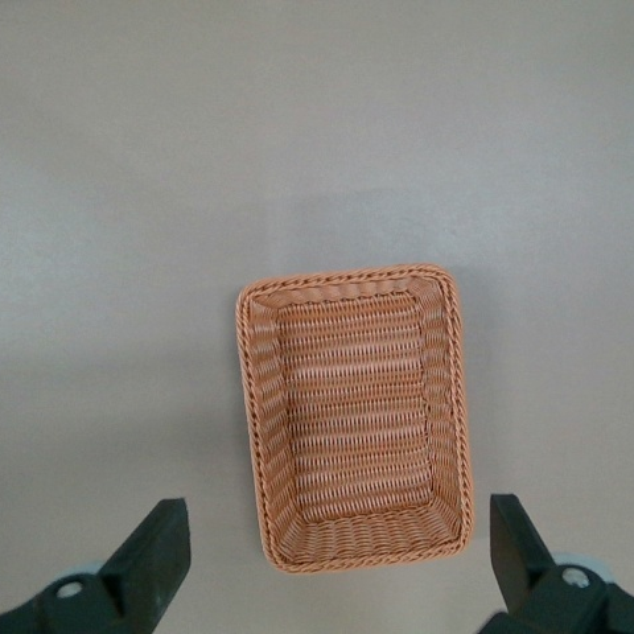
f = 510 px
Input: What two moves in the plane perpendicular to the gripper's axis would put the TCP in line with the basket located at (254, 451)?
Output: Left by 4.8 in, down by 5.4 in
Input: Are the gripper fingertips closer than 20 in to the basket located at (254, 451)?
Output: Yes
